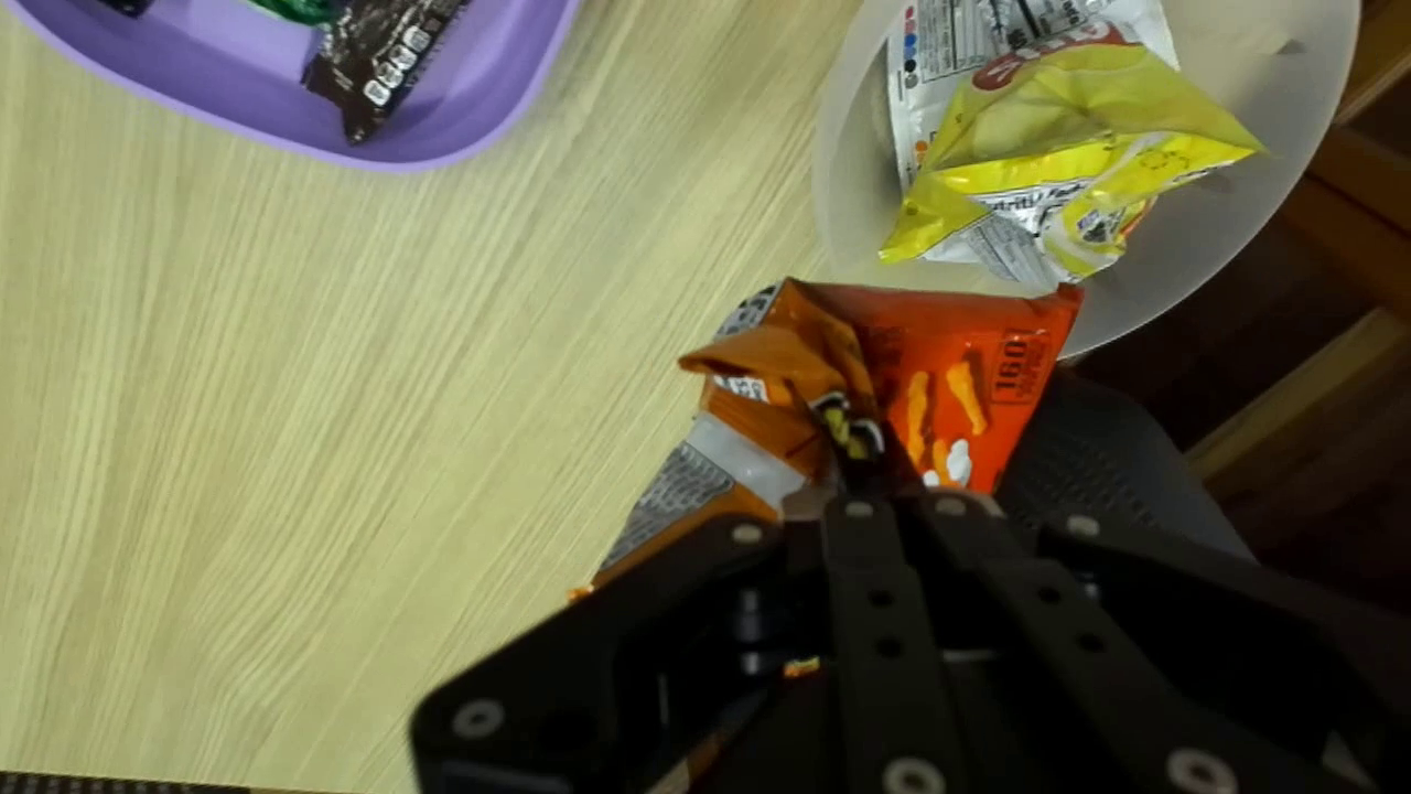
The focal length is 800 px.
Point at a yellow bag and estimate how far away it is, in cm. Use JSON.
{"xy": [1080, 128], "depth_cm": 25.2}
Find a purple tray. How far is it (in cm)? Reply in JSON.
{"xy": [207, 56], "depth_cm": 29.6}
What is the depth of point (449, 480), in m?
0.466
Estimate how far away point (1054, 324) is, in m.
0.167
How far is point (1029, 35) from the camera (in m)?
0.320
